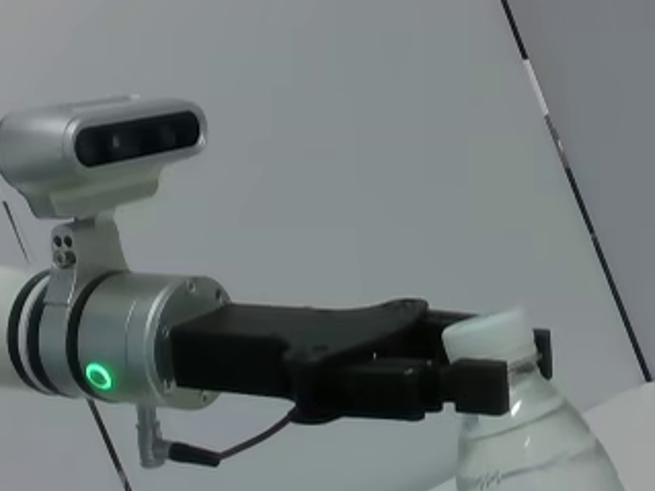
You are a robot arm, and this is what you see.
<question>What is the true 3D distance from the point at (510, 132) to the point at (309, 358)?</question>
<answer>0.567m</answer>
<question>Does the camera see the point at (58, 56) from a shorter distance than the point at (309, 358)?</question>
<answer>no</answer>
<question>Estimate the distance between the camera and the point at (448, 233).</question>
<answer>0.973m</answer>
